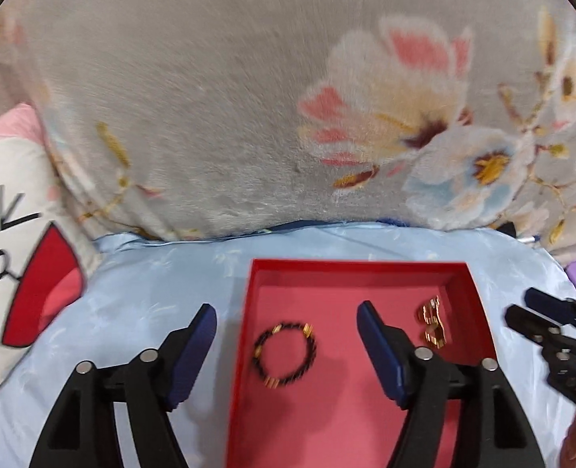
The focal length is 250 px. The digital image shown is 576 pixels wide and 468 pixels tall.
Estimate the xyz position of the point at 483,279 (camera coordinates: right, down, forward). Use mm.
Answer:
(274, 62, 262)

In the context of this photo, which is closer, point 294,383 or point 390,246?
point 294,383

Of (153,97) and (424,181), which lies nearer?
(153,97)

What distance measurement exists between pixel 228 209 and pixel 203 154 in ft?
0.288

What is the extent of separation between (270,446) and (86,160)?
39.4 cm

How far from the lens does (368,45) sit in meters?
0.158

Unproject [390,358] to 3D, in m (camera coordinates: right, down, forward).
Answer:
(0.037, 0.044, 0.074)

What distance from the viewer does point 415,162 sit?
25.6cm

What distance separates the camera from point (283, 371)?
0.203 metres

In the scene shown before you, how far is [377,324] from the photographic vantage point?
0.306ft

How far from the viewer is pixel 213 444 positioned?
15.0 centimetres

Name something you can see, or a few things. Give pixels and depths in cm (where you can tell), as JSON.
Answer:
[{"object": "grey floral plush blanket", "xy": [245, 120], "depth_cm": 22.2}, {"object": "white cartoon pillow", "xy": [8, 240]}, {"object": "red tray", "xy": [365, 266], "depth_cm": 23.8}, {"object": "gold chain bracelet", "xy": [433, 326]}]

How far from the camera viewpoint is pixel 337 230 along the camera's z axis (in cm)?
33.2

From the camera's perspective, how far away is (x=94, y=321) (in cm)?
22.0

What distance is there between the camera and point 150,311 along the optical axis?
0.786 feet

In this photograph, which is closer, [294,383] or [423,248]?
[294,383]

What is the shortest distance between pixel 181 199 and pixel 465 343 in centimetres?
38.7

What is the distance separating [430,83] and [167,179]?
0.311 meters
